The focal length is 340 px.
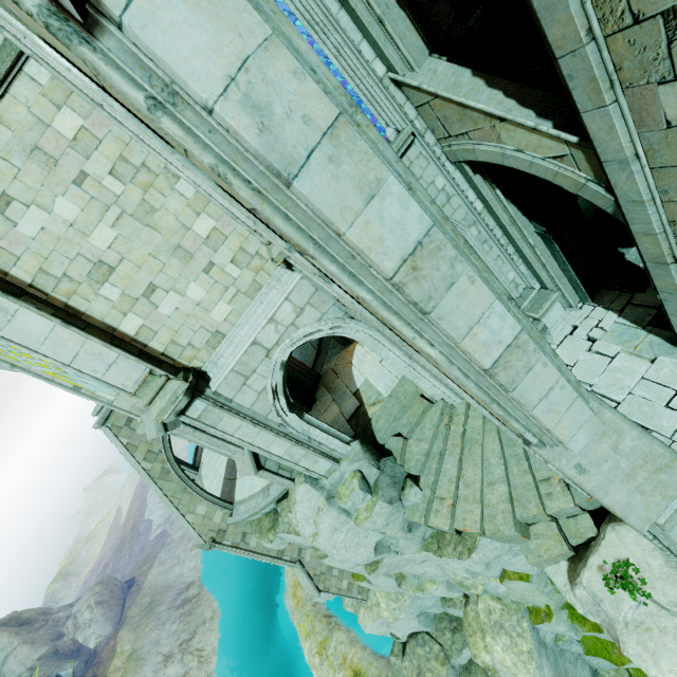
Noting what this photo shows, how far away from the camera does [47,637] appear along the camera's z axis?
36.9 m

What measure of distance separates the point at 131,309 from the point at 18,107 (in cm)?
352

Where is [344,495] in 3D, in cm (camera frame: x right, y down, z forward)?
(16, 429, 924)

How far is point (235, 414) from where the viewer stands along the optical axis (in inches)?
306

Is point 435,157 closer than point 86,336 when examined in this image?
No

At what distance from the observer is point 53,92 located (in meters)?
5.43

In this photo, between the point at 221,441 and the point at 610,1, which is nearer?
the point at 610,1

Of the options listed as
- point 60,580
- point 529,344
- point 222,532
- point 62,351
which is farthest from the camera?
point 60,580

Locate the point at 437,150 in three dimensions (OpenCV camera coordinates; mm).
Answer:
(2295, -4357, 7855)

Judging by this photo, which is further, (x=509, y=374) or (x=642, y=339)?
(x=642, y=339)

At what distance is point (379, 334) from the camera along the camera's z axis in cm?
857

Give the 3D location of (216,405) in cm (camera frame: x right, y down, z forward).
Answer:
(-272, 149, 753)

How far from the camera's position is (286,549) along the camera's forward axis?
53.7 feet

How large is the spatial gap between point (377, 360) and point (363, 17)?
986 centimetres

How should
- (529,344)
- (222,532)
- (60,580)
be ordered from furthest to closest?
(60,580) → (222,532) → (529,344)

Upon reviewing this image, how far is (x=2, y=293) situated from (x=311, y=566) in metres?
17.2

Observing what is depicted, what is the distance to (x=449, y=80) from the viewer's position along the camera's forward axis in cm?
641

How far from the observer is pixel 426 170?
809 centimetres

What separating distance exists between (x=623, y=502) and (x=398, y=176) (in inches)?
165

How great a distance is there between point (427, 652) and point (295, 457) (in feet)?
48.1

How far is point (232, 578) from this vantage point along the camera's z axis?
125 ft

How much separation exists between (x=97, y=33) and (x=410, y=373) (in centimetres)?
920

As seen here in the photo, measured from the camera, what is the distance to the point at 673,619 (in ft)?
20.4
